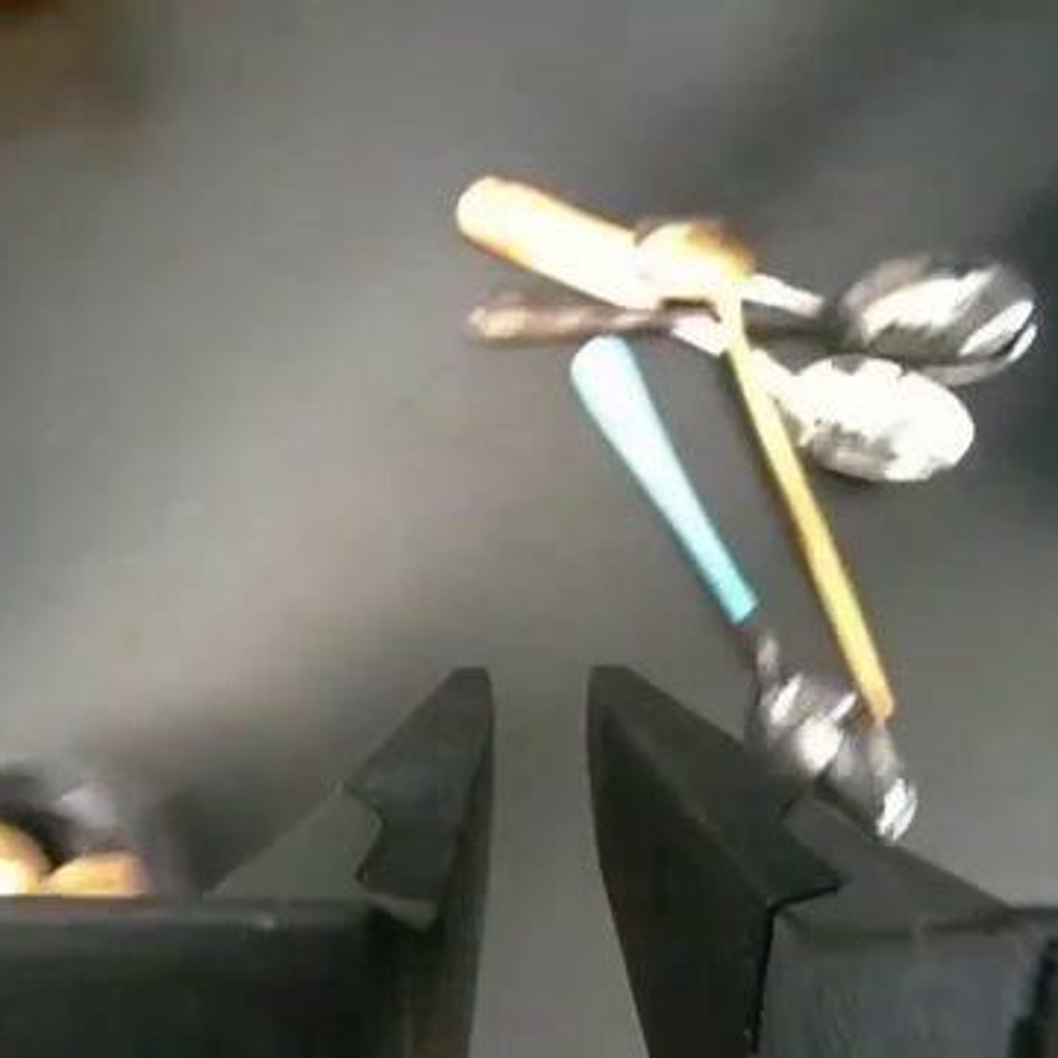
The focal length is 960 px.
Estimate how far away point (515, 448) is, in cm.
28.8
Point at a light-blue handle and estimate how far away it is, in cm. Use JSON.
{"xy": [603, 371], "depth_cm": 28.9}
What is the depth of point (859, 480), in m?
0.298
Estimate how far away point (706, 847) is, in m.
0.068
